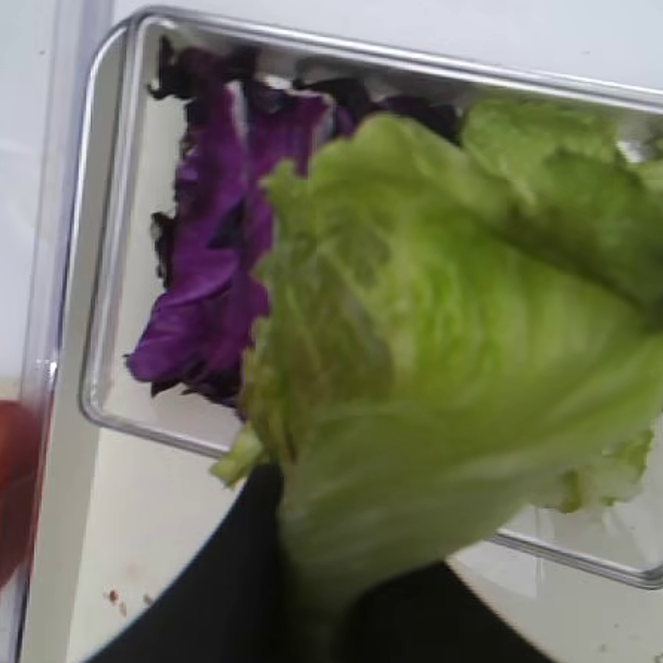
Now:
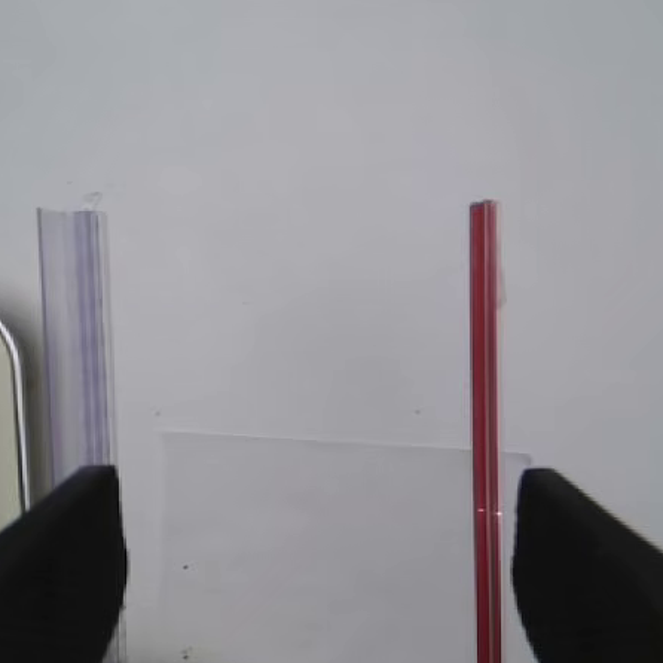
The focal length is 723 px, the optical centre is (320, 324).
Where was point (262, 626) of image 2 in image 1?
out of view
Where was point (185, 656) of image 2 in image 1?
out of view
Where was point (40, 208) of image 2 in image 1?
out of view
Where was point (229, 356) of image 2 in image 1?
out of view
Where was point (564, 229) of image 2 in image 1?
out of view
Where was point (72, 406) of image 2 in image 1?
out of view
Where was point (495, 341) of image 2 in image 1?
out of view
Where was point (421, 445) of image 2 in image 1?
out of view
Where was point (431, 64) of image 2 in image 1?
out of view
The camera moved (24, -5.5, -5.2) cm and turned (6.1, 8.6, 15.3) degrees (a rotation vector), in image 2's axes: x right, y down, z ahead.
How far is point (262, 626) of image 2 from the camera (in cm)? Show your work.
Match in image 1: out of view, so can't triangulate
Depth by eye ≈ 31.5 cm
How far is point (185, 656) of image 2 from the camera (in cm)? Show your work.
Match in image 1: out of view, so can't triangulate
Depth by eye ≈ 31.7 cm
